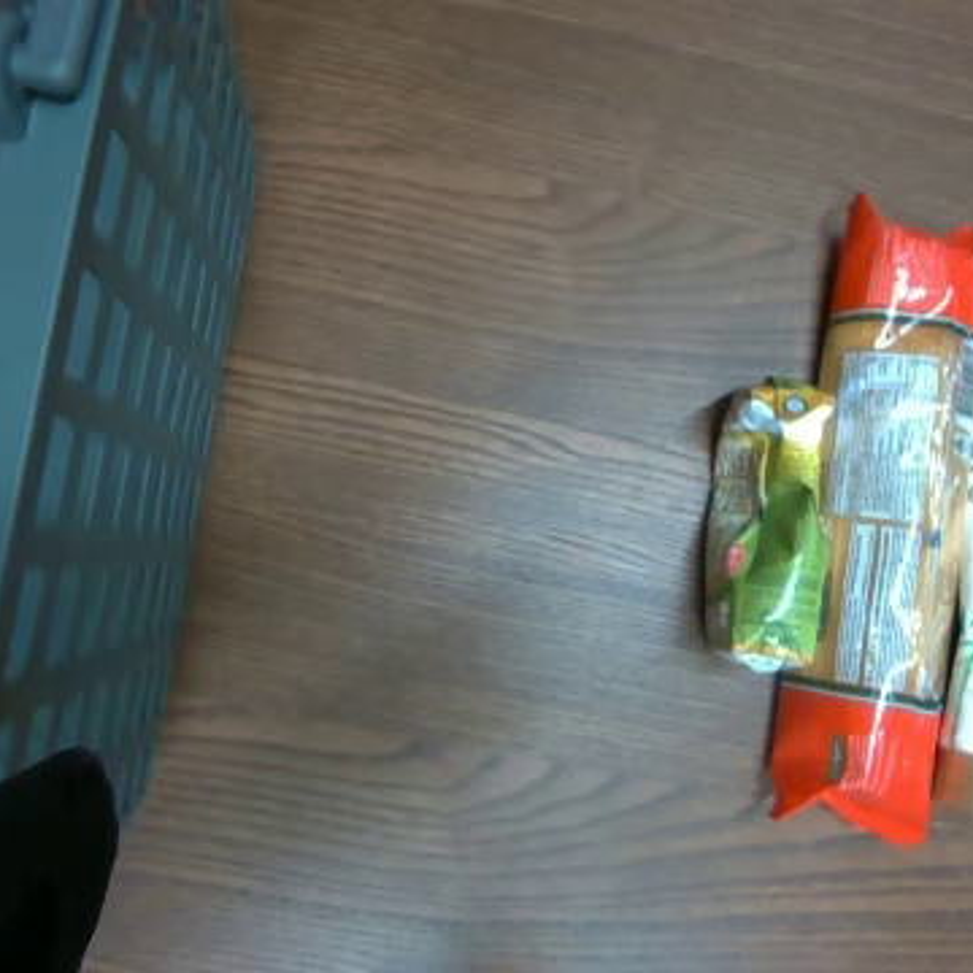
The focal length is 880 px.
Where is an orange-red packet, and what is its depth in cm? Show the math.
Position in the image: (901, 360)
Endpoints: (846, 816), (920, 232)
Span in pixels = sqrt((920 - 846)**2 + (816 - 232)**2) = 589 px
Real span ~ 28.1 cm
Distance from the camera = focal length * real span / span in pixels = 880 * 28.1 / 589 = 42.0 cm
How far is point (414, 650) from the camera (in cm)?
42.4
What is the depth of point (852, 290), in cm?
43.3
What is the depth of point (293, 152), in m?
0.440
